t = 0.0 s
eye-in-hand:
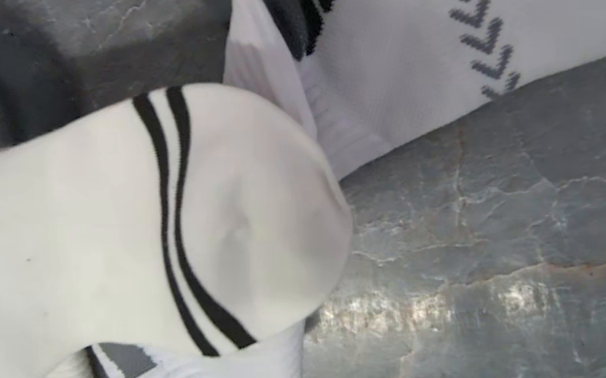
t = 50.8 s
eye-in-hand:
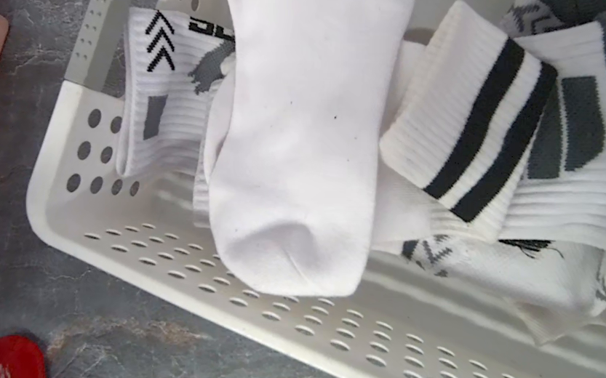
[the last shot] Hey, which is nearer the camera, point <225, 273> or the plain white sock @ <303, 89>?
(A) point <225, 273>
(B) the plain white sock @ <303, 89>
(B)
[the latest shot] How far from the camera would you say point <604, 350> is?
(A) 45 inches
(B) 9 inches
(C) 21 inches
(B)
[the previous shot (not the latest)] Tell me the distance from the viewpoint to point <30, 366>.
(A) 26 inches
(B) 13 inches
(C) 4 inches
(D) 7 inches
(D)
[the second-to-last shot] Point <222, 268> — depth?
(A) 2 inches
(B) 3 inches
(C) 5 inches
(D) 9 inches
(C)
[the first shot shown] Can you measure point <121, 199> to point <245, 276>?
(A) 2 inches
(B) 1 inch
(A)
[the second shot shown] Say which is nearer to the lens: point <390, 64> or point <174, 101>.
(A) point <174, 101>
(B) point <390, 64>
(B)
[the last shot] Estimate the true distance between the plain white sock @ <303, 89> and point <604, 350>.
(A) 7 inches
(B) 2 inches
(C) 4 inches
(A)
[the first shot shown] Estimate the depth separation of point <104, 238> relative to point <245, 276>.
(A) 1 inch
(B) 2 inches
(A)
